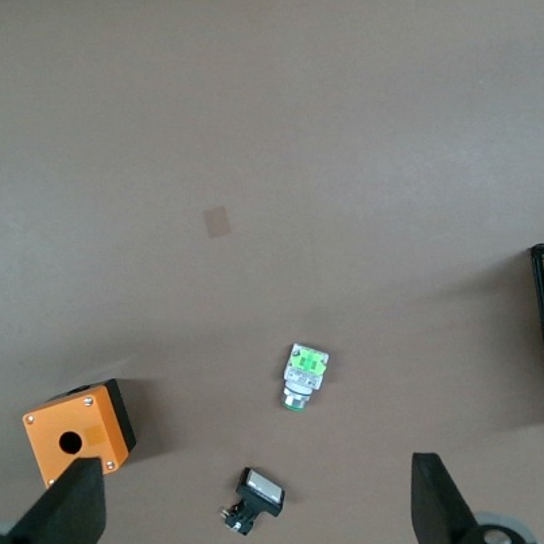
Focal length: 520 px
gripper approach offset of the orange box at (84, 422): 12.3 inches.
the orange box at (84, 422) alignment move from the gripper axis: Left 7.3 inches / down 4.2 inches.
